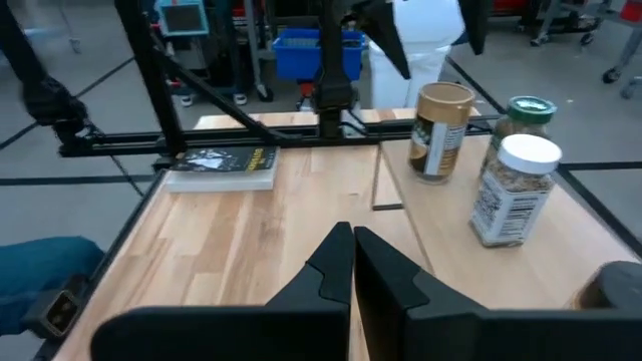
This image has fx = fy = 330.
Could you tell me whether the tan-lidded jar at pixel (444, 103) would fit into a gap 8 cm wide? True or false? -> true
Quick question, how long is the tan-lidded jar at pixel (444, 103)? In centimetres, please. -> 11.7 cm
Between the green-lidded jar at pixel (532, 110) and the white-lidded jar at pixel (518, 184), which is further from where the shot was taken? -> the green-lidded jar
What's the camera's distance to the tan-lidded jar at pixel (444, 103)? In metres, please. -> 0.348 m
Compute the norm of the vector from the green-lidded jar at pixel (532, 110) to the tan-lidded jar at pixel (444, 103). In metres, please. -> 0.085 m
